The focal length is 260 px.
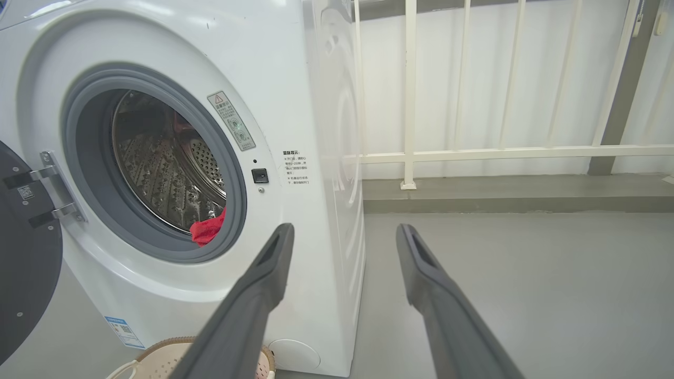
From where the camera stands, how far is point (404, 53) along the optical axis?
114.9 centimetres

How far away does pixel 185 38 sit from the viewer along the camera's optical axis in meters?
0.30

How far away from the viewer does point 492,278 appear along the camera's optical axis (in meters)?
0.80

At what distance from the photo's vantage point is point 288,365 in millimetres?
556

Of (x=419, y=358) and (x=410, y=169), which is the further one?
(x=410, y=169)

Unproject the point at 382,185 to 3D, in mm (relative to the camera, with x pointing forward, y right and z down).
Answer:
(1388, 246, -132)

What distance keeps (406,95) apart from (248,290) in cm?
122.7

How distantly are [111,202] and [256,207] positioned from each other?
0.32m

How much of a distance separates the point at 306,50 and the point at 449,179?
1271 mm

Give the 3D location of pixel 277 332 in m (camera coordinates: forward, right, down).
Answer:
(0.509, -0.118, 0.245)

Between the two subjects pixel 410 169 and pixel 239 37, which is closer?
pixel 239 37

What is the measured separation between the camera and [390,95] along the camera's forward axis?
123.0cm

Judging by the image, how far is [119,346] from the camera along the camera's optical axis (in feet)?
2.29

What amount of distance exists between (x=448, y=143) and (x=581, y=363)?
1006mm

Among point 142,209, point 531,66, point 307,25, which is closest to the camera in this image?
point 307,25

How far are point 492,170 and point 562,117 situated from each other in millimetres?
364

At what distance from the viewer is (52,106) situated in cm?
39.2

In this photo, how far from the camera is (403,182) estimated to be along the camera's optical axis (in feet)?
4.39

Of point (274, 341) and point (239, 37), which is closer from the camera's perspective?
point (239, 37)

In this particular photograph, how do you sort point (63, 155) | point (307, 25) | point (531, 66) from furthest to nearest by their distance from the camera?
point (531, 66), point (63, 155), point (307, 25)

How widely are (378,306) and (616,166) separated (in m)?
1.43

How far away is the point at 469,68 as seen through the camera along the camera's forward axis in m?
1.13

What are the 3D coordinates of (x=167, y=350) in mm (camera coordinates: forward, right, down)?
(525, -354, 294)
